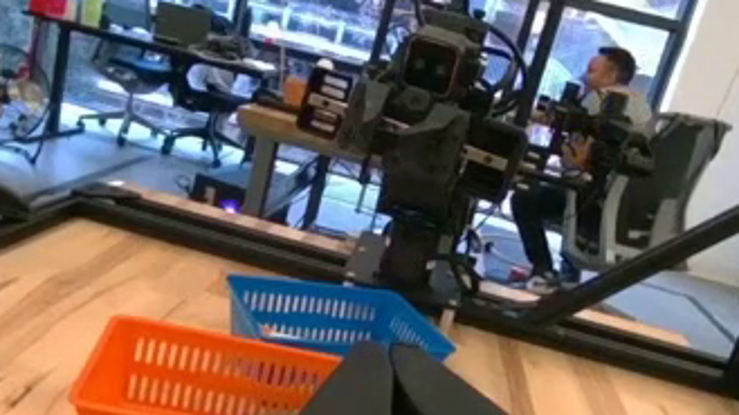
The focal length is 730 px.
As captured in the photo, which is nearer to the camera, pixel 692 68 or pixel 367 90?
pixel 367 90

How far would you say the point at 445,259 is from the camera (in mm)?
761

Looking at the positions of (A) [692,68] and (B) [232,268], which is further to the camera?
(A) [692,68]

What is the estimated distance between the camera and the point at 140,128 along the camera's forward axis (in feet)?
14.16

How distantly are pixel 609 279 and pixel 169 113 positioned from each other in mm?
3668

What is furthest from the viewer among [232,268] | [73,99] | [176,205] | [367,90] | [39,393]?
[73,99]

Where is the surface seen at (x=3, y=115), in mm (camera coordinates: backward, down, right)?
(-4068, -528, -2100)

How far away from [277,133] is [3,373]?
162.4 cm

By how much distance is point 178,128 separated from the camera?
4.09 meters

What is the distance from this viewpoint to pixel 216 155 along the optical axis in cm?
405.1

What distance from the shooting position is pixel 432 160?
0.58m

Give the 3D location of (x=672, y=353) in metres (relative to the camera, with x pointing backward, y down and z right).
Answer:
(-0.784, 0.156, 0.321)

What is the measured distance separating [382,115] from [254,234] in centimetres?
30.2

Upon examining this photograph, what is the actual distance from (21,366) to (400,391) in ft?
1.46

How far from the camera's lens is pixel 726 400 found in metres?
0.74

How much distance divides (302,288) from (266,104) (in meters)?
1.64

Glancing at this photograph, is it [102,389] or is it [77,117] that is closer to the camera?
[102,389]

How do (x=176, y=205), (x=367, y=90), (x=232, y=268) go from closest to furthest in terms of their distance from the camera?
(x=367, y=90), (x=232, y=268), (x=176, y=205)

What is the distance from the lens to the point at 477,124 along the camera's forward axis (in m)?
0.59

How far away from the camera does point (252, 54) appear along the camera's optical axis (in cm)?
386.0

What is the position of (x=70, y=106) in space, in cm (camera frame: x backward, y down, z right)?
(-424.1, -59.8, -177.3)

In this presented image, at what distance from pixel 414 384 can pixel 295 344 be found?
0.46 metres

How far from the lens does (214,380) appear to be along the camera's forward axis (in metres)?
0.45
